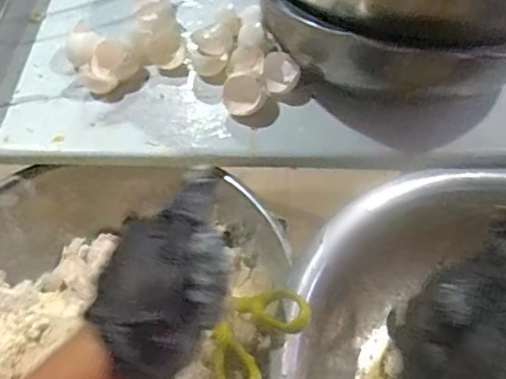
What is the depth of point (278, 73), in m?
0.52
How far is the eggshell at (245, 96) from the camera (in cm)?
50.5
